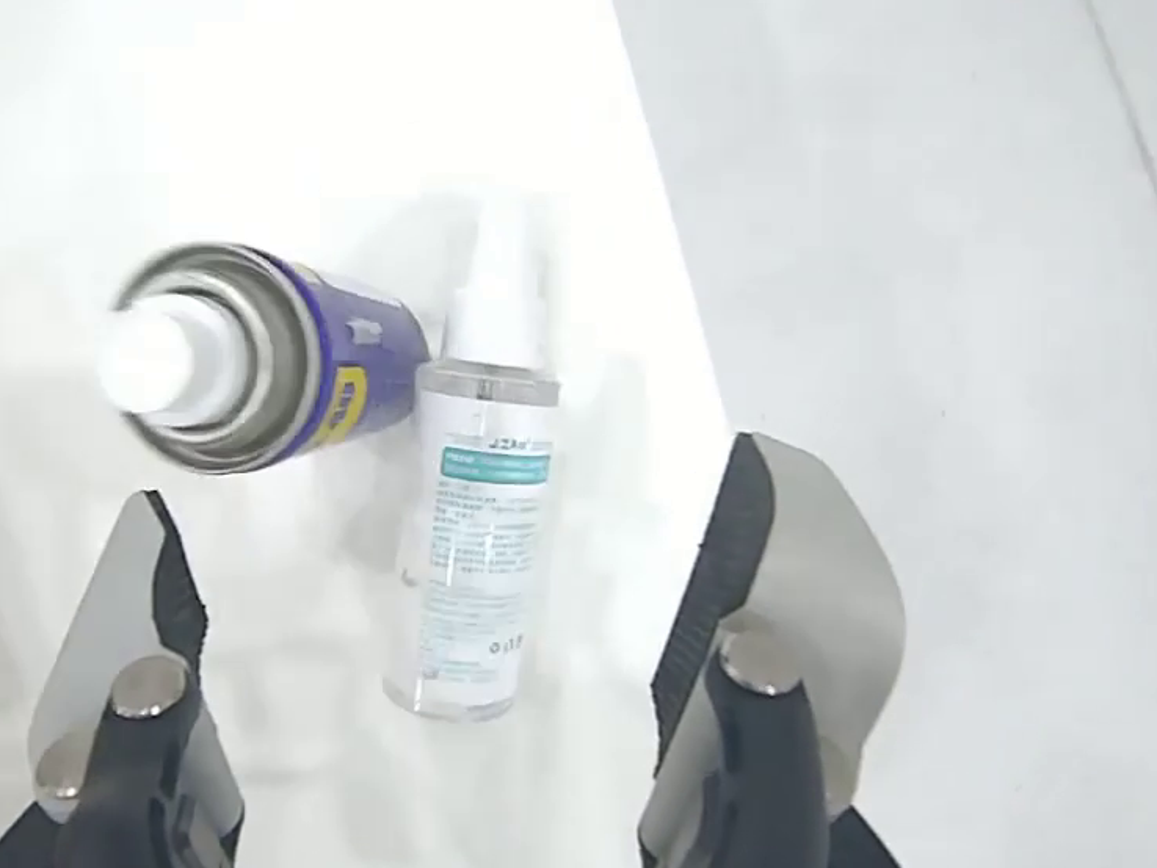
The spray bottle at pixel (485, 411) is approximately 35 mm in width.
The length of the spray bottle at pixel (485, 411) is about 147 mm.
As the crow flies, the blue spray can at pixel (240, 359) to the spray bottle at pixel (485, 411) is 79 mm.
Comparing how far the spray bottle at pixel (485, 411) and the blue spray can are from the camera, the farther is the spray bottle.
